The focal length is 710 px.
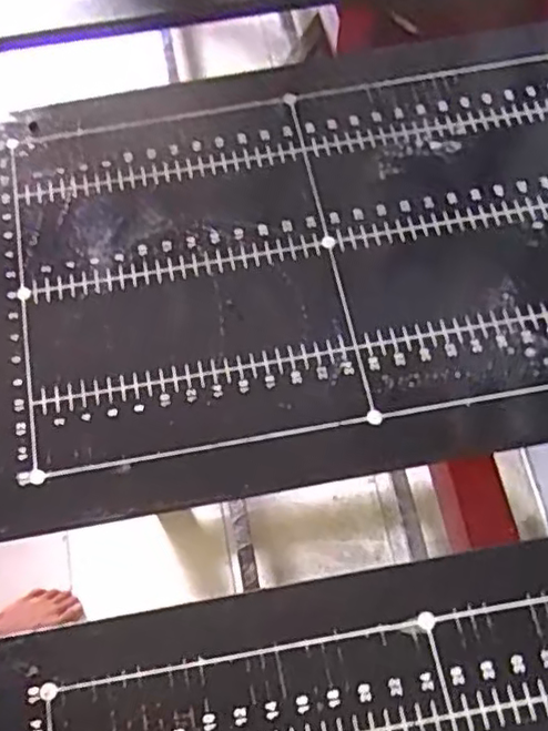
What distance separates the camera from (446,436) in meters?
0.522

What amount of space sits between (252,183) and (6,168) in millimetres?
220

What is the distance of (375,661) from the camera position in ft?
1.433

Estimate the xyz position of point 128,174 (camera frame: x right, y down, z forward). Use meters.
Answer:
(-0.129, -0.165, 0.648)

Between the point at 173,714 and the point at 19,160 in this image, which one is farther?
the point at 19,160

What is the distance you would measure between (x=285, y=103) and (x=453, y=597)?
0.467 m

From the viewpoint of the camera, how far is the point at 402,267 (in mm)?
592

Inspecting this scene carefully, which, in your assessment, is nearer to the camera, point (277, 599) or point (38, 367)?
point (277, 599)

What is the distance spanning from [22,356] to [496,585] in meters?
0.388

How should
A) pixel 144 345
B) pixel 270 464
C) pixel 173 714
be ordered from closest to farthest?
pixel 173 714, pixel 270 464, pixel 144 345

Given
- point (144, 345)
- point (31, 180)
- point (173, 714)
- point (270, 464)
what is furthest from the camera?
point (31, 180)

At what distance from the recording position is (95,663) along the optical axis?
1.439ft

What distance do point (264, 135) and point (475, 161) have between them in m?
0.184

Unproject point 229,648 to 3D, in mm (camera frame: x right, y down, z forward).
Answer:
(-29, 186, 443)

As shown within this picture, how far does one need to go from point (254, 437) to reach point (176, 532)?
3.047 ft

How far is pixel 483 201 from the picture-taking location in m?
0.619

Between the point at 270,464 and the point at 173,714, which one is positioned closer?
the point at 173,714

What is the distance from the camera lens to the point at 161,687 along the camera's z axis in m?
0.431

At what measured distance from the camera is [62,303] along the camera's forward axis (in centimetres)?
58.3

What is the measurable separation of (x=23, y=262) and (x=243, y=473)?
0.265 m

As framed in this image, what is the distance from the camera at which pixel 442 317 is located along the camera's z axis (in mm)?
561

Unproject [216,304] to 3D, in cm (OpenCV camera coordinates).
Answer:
(-4.6, -4.6, 57.3)

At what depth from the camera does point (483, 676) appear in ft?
1.420
